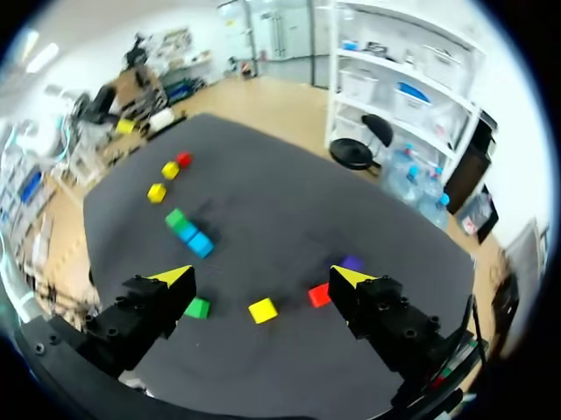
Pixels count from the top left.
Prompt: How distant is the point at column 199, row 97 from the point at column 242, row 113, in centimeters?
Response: 147.7

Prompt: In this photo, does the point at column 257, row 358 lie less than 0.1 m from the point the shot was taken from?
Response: no

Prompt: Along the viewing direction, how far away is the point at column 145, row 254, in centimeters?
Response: 33.4

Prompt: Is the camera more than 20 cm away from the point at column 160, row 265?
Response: yes

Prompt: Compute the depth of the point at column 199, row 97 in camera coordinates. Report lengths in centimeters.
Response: 301.2

